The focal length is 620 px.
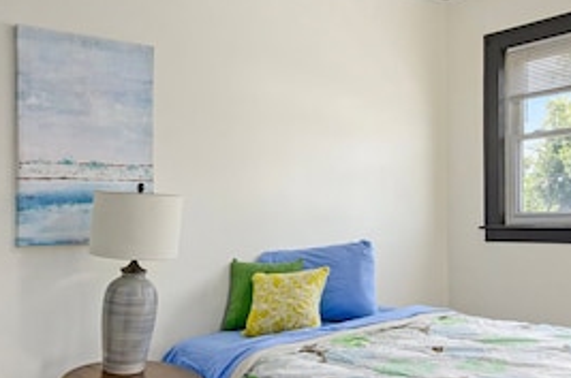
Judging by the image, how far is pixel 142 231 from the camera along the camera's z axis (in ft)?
7.87

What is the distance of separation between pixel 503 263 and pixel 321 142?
1534 mm

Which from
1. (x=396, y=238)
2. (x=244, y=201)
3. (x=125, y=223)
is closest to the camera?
(x=125, y=223)

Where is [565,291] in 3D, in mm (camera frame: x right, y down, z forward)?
(1722, 632, 3901)

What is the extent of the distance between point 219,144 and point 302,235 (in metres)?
0.78

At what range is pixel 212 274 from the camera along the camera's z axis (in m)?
3.24

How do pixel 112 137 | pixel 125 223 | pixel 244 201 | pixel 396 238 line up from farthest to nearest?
pixel 396 238, pixel 244 201, pixel 112 137, pixel 125 223

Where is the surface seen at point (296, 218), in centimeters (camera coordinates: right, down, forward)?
(6, 17, 363)

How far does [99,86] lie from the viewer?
9.31 ft

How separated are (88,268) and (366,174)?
1.95m

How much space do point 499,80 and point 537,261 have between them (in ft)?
4.12

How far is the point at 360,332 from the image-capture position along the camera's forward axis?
2.90 metres

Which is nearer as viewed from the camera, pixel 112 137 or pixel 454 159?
pixel 112 137

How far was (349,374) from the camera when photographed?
220 cm

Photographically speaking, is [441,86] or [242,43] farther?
[441,86]

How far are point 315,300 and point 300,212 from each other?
684 millimetres

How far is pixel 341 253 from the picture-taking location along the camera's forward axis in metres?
3.49

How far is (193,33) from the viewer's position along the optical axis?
3210 millimetres

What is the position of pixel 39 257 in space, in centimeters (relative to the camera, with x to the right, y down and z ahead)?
(-108, 30, 267)

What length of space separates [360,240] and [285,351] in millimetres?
1509

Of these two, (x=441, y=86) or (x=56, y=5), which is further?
(x=441, y=86)

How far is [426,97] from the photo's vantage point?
446cm

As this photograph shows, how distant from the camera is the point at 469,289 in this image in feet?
14.5
